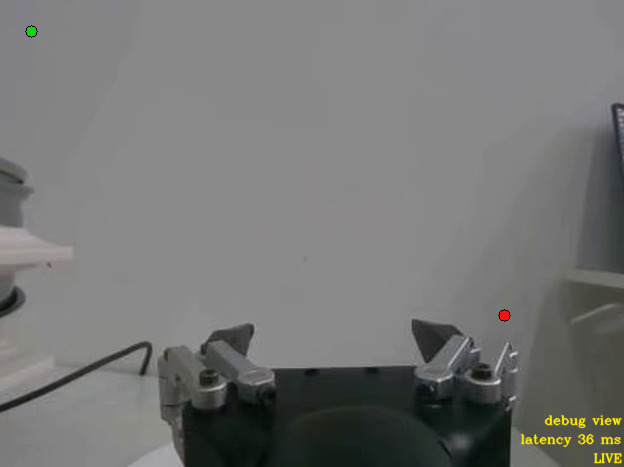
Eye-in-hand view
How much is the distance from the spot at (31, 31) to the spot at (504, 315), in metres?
Looks like 0.712 meters.
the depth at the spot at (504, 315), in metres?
Estimated at 0.582 meters.
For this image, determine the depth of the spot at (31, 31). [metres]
Roughly 0.513 meters from the viewpoint.
